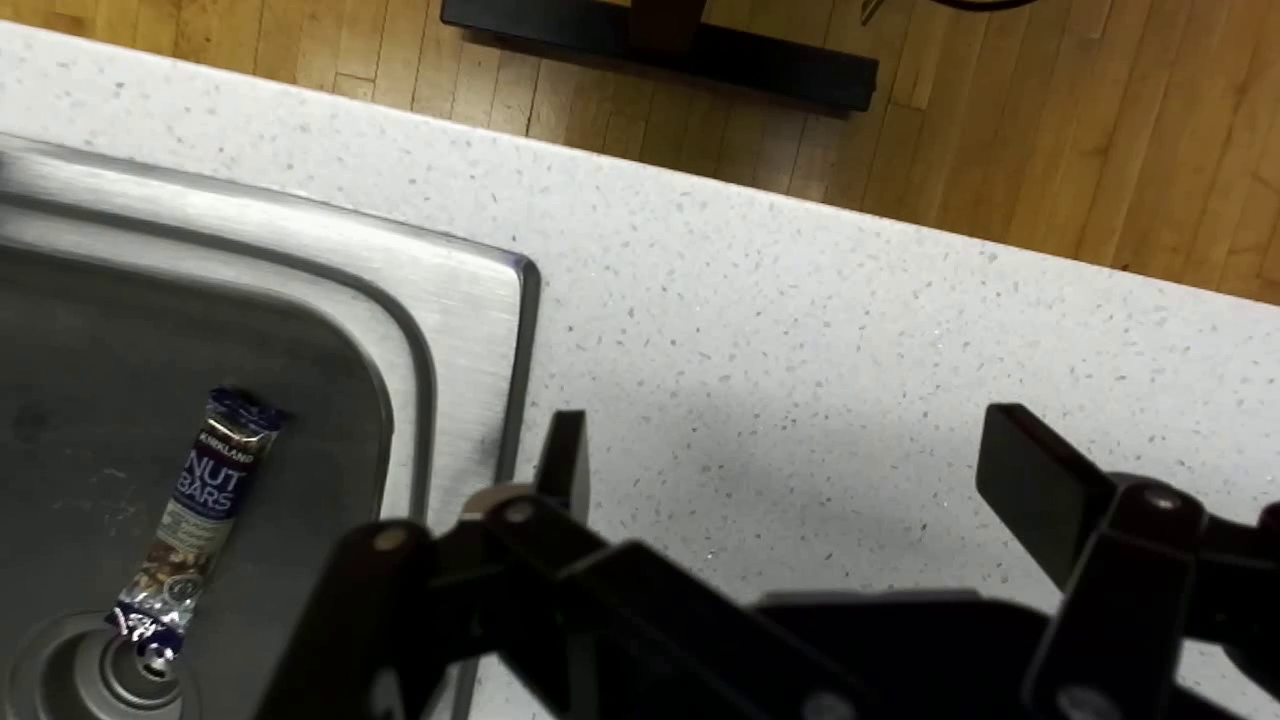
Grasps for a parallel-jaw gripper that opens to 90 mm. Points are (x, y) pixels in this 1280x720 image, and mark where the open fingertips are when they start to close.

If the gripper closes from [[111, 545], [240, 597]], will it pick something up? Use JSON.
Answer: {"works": true}

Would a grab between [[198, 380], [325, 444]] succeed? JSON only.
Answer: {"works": false, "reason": "slips"}

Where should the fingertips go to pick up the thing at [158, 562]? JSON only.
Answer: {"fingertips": [[157, 499], [247, 542]]}

